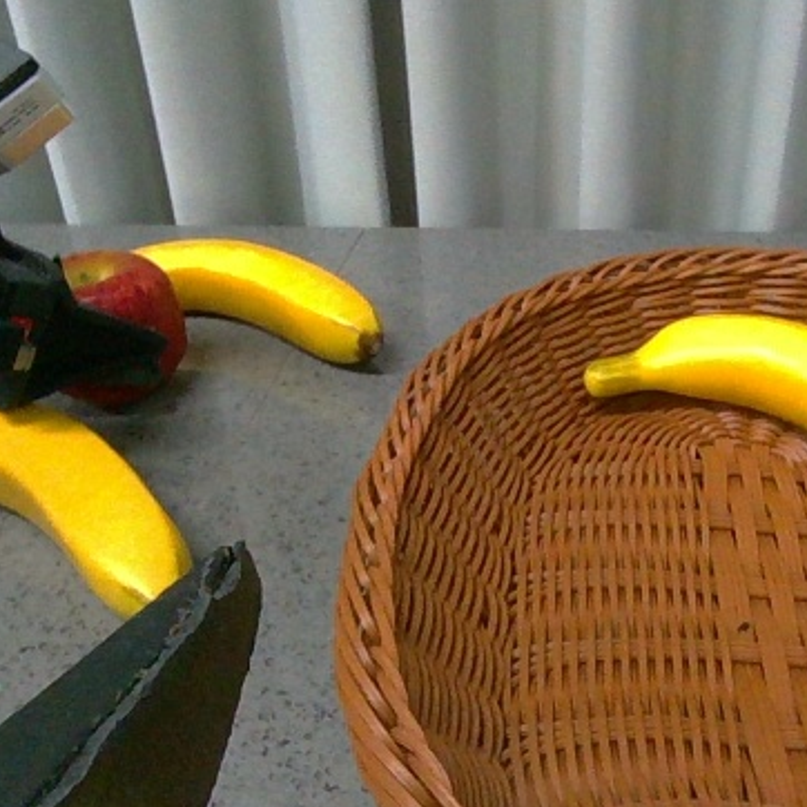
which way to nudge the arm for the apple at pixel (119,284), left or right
left

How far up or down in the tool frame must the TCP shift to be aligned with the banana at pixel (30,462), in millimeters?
124 millimeters down

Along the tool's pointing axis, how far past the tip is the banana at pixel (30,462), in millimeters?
approx. 186 millimeters

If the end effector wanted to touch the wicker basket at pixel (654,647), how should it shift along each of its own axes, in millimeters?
34 millimeters to the right, 144 millimeters down, 118 millimeters forward

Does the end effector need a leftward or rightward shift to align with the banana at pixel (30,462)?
left

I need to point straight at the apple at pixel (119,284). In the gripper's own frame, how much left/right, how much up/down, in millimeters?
186 millimeters to the left, 96 millimeters down

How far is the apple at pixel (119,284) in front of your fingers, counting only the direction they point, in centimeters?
approx. 28.0 centimeters

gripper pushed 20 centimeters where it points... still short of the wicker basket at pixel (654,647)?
no

